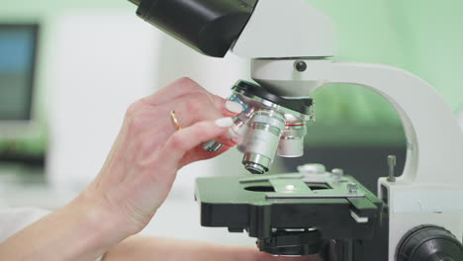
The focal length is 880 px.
the silver objective lens seen at x=262, y=139 major axis length (cm) ... 4.3
the microscope stage distance from lens (cm) ... 58.5
the silver objective lens seen at x=262, y=139 measured width (cm) ... 2.1
the silver objective lens seen at x=262, y=139 range from camera (cm) ... 56.0
